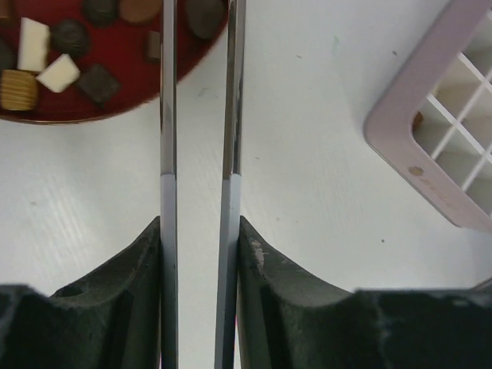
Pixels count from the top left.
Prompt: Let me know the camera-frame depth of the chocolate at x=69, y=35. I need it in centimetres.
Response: 25.1 cm

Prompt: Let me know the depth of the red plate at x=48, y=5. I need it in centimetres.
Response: 26.0 cm

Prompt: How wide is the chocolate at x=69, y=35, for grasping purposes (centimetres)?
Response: 2.7 cm

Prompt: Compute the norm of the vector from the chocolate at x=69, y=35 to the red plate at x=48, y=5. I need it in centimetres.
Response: 3.4 cm

